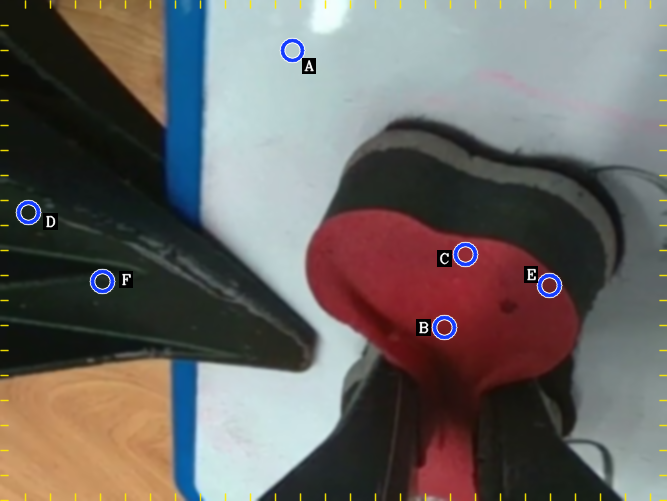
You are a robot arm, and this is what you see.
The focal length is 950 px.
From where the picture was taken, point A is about 4.9 inches away.
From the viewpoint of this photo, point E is 4.4 inches away.
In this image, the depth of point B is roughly 4.8 inches.
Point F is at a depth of 6.3 inches.
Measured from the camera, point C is 4.5 inches away.
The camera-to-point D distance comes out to 5.7 inches.
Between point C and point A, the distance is 1.4 inches.
